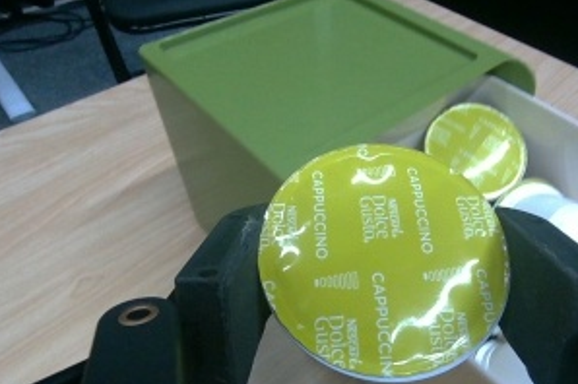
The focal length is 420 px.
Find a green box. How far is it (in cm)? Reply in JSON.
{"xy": [288, 82], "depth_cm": 19.2}
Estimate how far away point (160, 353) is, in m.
0.06
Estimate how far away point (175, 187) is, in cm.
31.6
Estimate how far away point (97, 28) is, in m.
0.88
